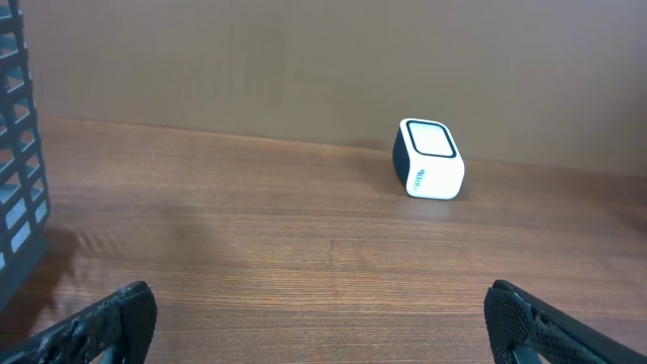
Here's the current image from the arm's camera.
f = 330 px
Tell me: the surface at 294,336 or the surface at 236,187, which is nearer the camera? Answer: It looks like the surface at 294,336 is nearer.
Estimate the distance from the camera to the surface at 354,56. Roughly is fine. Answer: Depth: 56 cm.
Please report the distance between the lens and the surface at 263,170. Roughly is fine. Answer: Around 51 cm.
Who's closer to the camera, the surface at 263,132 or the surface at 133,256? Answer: The surface at 133,256 is closest.
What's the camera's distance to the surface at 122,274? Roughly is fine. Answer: Roughly 30 cm from the viewpoint.
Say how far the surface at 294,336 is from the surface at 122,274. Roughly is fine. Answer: They're about 17 cm apart.
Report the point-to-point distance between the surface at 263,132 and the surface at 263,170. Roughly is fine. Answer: Roughly 13 cm.
